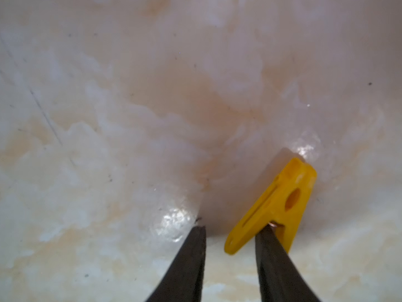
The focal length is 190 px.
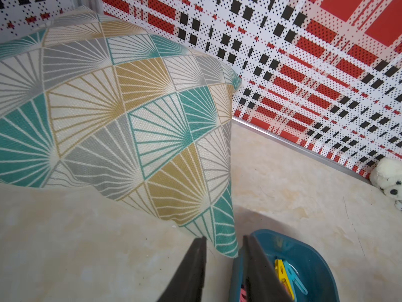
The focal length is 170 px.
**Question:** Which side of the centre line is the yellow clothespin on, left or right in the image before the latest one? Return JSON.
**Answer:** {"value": "right"}

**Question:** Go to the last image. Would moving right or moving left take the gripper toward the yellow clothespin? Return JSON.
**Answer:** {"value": "right"}

